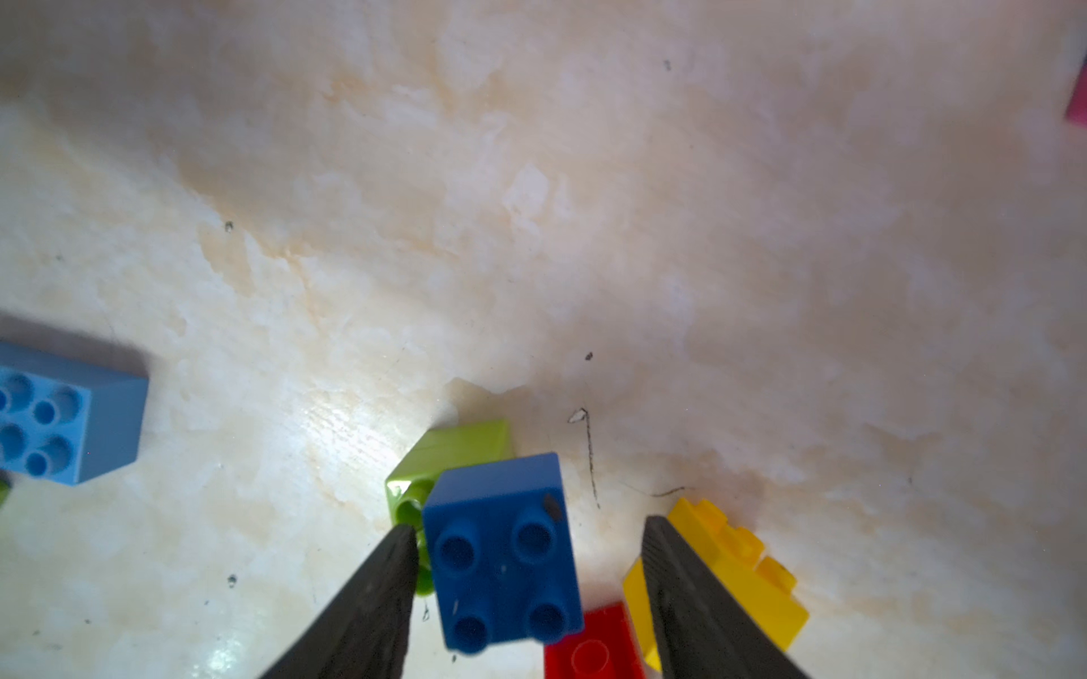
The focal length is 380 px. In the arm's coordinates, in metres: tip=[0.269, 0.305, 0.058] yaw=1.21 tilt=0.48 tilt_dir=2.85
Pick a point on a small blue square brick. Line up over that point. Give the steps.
Small blue square brick: at (496, 527)
Spot straight below the gripper: (532, 543)
Offset right in the picture ≈ -0.008 m
Offset up in the picture ≈ 0.010 m
Picture right, in the arm's axes = (cos(yaw), sin(yaw)) = (cos(1.21), sin(1.21)) = (0.353, 0.936)
Picture up, in the arm's axes = (-sin(yaw), cos(yaw)) = (-0.936, 0.353)
Move = offset right × picture right + offset up × picture up = -0.008 × (0.353, 0.936) + 0.010 × (-0.936, 0.353) = (-0.012, -0.004) m
New position = tip + move = (0.269, 0.305) + (-0.012, -0.004) = (0.257, 0.301) m
Length of the move = √((-0.012)² + (-0.004)²) = 0.013 m
Lined up to begin with (within 0.02 m)? 0.013 < 0.02, so yes
